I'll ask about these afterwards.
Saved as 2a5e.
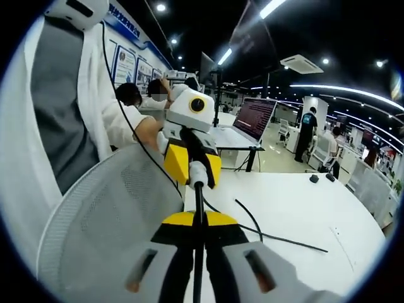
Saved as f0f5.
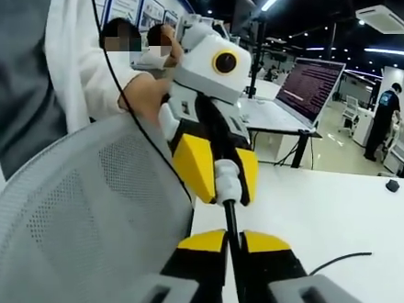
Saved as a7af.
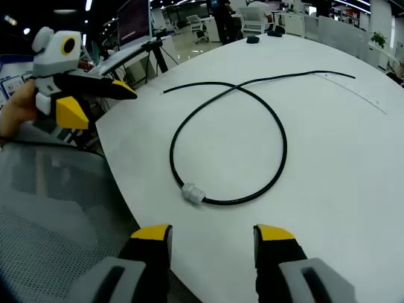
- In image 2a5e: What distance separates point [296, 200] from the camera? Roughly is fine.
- 0.46 m
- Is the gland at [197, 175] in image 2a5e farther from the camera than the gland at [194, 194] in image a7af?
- No
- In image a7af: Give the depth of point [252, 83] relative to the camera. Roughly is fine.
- 0.36 m
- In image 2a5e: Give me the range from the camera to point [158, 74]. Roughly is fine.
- 3.01 m
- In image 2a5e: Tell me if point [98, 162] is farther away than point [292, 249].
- No
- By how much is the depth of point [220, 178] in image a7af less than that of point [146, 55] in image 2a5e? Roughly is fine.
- 1.84 m
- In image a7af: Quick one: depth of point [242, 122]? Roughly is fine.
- 0.28 m
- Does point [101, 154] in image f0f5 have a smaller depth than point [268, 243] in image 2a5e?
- Yes
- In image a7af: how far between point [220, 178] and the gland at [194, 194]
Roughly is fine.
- 0.05 m
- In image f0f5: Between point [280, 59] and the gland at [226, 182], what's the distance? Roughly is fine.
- 5.23 m
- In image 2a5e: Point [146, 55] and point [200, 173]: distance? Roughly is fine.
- 3.06 m
